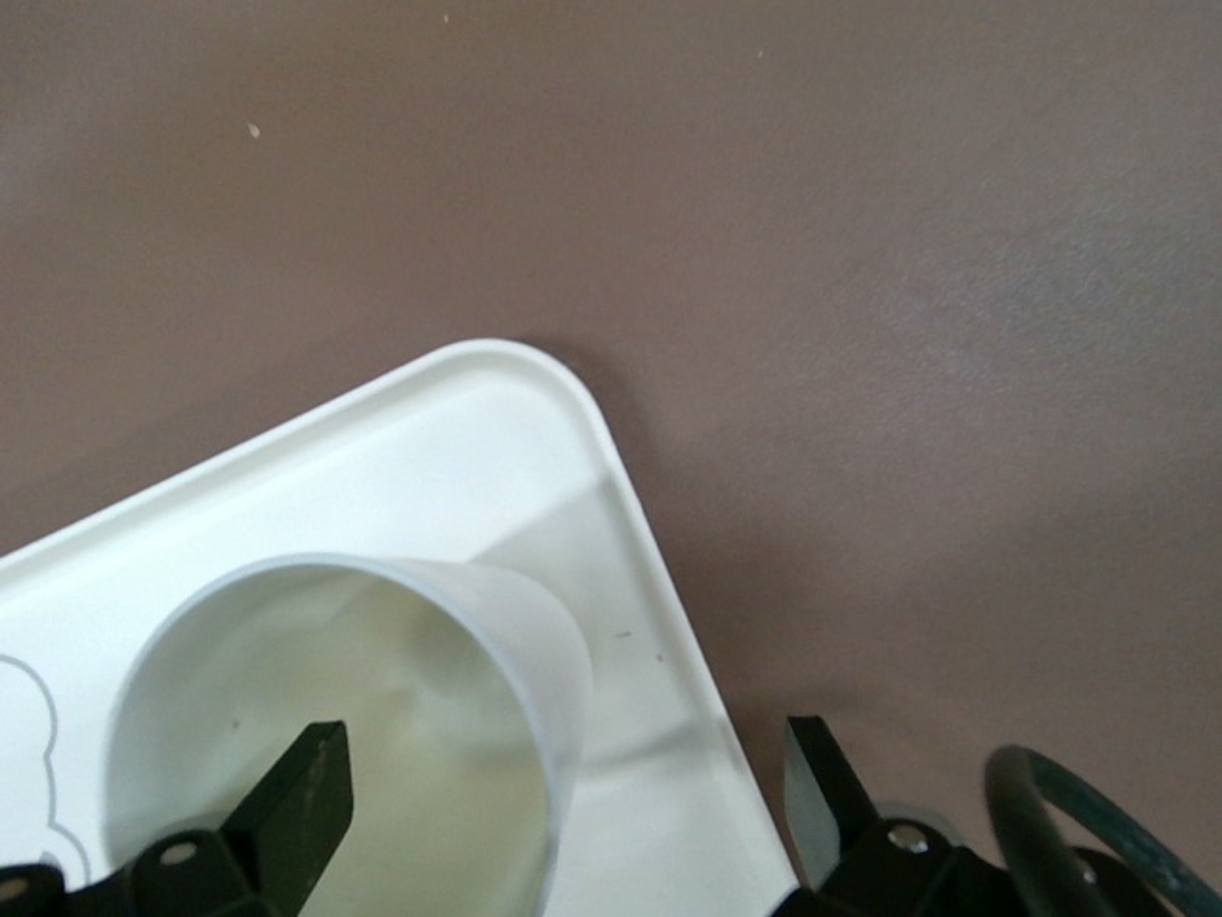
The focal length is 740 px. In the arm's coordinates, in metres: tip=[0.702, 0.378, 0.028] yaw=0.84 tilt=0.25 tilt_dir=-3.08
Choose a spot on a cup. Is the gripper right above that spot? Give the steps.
Cup: at (382, 709)
Going straight down, the gripper lands at: (567, 730)
Offset right in the image ~ -0.052 m
Offset up in the image ~ -0.002 m
Image right, in the arm's axes = (cos(yaw), sin(yaw)) = (cos(0.84), sin(0.84)) = (0.667, 0.745)
Image up, in the arm's axes = (-sin(yaw), cos(yaw)) = (-0.745, 0.667)
Move = offset right * image right + offset up * image up = -0.052 * (0.667, 0.745) + (-0.002) * (-0.745, 0.667) = (-0.033, -0.040) m
New position = tip + move = (0.702, 0.378) + (-0.033, -0.040) = (0.669, 0.338) m
Length of the move = sqrt((-0.033)**2 + (-0.040)**2) = 0.052 m
Lined up (within 0.02 m)? 0.052 >= 0.02, so no
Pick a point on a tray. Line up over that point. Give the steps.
Tray: at (480, 440)
Going straight down, the gripper lands at: (567, 730)
Offset right in the image ~ -0.028 m
Offset up in the image ~ 0.067 m
Image right, in the arm's axes = (cos(yaw), sin(yaw)) = (cos(0.84), sin(0.84)) = (0.667, 0.745)
Image up, in the arm's axes = (-sin(yaw), cos(yaw)) = (-0.745, 0.667)
Move = offset right * image right + offset up * image up = -0.028 * (0.667, 0.745) + 0.067 * (-0.745, 0.667) = (-0.069, 0.024) m
New position = tip + move = (0.702, 0.378) + (-0.069, 0.024) = (0.633, 0.402) m
Length of the move = sqrt((-0.069)**2 + 0.024**2) = 0.073 m
Lined up already (within 0.02 m)? 0.073 >= 0.02, so no
